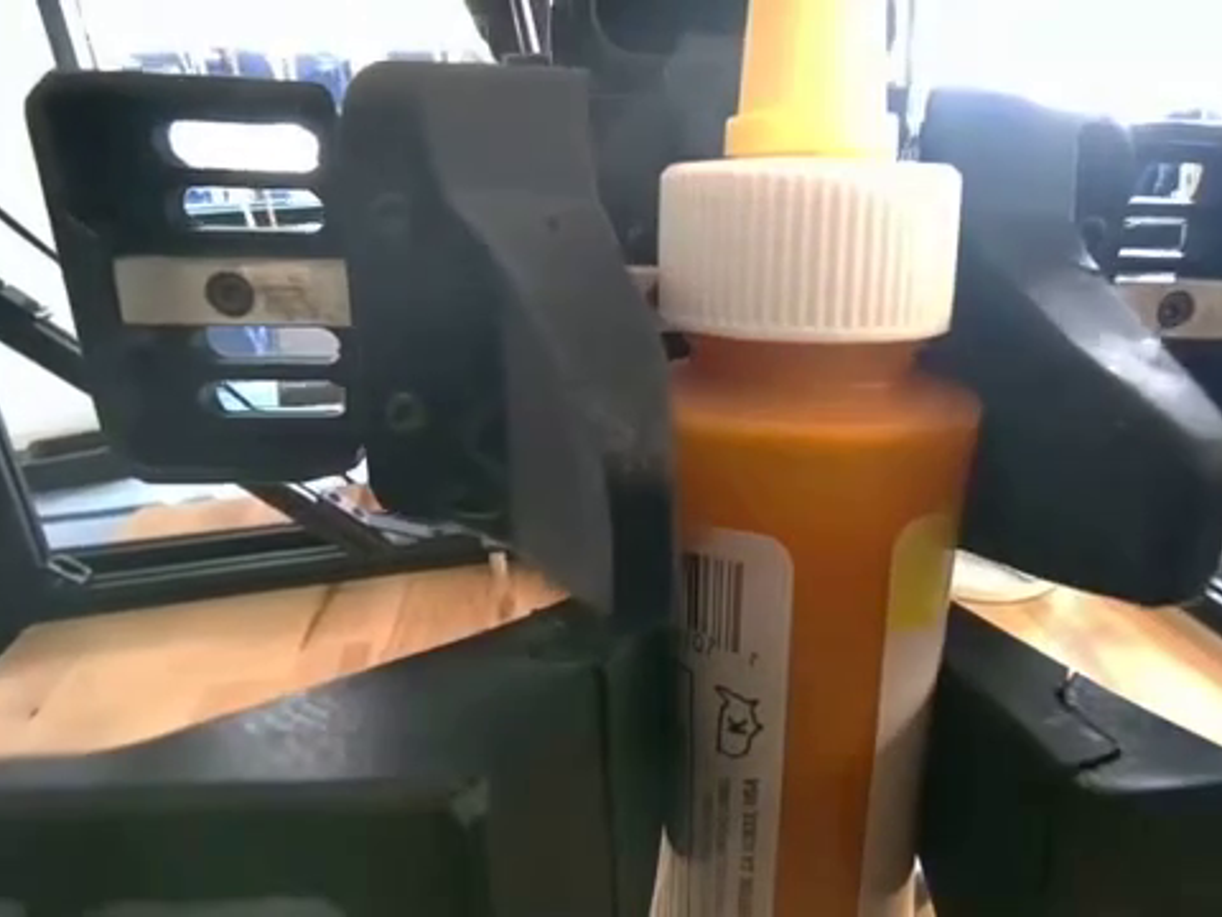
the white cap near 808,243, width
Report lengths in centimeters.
1.4 cm.
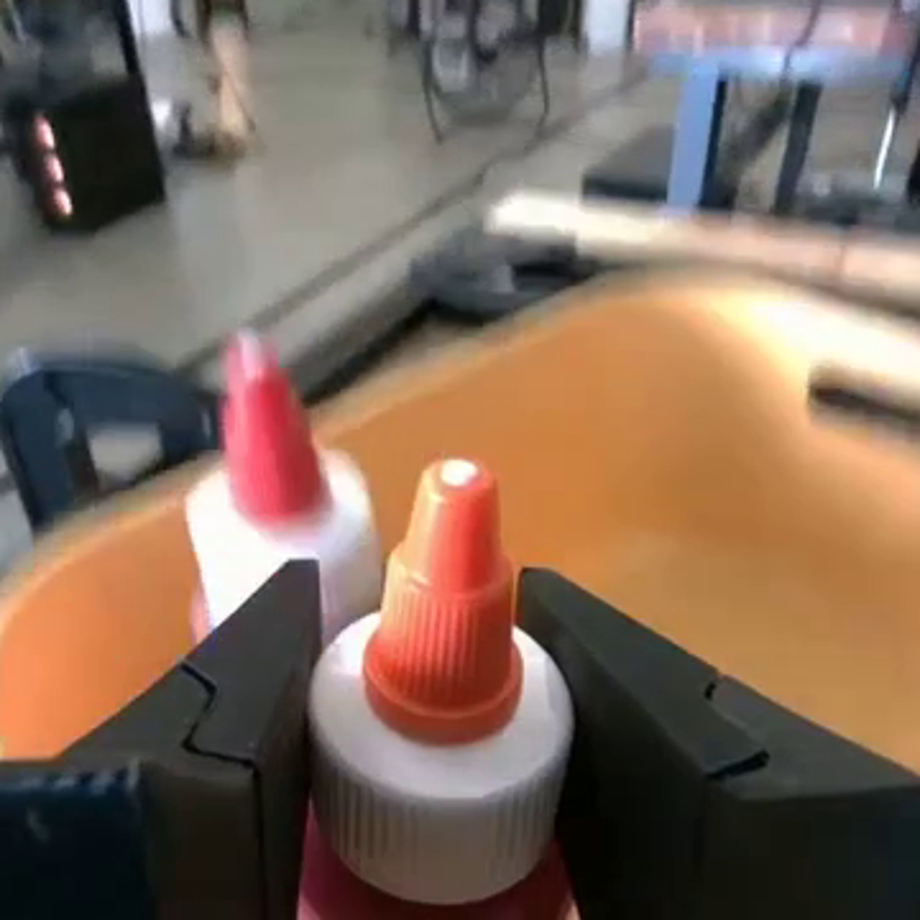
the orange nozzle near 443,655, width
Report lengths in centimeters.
1.1 cm.
